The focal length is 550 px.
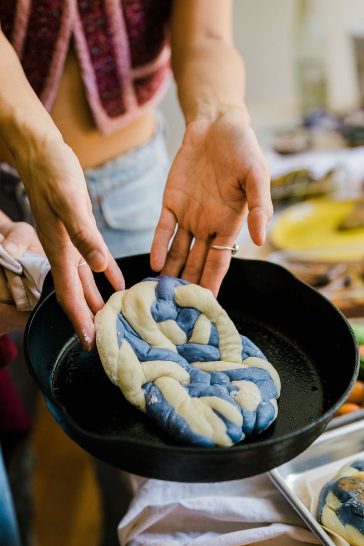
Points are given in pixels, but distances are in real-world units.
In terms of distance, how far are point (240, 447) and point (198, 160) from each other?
0.50 meters

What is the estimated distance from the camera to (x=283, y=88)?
2848 millimetres

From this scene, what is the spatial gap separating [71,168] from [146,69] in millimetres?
554

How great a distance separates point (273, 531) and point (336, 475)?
110 millimetres

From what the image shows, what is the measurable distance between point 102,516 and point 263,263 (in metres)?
1.20

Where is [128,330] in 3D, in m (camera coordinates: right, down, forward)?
(-0.07, 0.07, 0.70)

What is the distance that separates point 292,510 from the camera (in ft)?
2.31

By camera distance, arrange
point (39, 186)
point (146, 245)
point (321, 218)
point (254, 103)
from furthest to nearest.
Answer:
1. point (254, 103)
2. point (321, 218)
3. point (146, 245)
4. point (39, 186)

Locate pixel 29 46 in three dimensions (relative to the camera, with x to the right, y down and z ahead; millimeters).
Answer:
(-267, -396, 939)

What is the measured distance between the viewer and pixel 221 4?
1.04 meters

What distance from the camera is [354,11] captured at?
265 centimetres

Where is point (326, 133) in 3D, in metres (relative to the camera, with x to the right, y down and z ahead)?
(0.51, -0.50, 1.93)

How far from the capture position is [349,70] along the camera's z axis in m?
2.81

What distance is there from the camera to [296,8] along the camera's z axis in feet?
6.79

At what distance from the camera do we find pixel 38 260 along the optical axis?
750 mm

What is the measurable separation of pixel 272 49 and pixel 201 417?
254 cm

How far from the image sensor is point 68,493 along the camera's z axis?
180 centimetres

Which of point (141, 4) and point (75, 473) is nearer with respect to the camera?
point (141, 4)

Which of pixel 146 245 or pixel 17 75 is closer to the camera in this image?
pixel 17 75

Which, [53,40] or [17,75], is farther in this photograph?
[53,40]

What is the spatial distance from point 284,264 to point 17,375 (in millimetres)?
692

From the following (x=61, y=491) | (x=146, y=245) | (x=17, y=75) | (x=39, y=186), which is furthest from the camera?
(x=61, y=491)

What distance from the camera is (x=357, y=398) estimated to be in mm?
872
